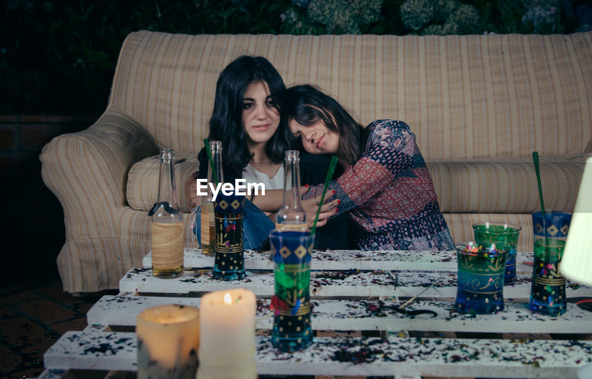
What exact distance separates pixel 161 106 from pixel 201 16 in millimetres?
670

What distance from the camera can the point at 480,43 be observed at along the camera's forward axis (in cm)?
244

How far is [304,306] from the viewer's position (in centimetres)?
70

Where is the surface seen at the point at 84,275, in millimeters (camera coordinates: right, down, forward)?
(-743, 302, 1917)

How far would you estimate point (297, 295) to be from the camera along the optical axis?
69 centimetres

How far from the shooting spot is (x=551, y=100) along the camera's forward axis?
236cm

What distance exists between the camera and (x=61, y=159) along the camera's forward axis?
182 centimetres

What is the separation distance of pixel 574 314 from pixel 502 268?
5.2 inches

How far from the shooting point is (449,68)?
7.82 feet

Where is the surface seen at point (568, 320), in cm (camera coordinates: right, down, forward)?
(39, 19, 80)

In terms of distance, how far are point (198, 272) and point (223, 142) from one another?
37.3 inches

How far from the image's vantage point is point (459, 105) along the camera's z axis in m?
2.35

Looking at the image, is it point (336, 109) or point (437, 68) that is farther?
point (437, 68)

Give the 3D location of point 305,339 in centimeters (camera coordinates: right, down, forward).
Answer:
(1, 19, 70)

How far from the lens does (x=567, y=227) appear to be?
84cm

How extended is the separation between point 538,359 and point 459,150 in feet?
5.75

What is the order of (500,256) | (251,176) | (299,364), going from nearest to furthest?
1. (299,364)
2. (500,256)
3. (251,176)

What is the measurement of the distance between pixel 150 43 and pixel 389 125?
1301mm

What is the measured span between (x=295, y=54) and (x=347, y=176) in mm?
950

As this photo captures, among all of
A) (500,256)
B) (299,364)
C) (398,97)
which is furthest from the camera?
(398,97)

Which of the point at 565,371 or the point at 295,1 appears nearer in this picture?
the point at 565,371

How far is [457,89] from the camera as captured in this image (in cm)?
237
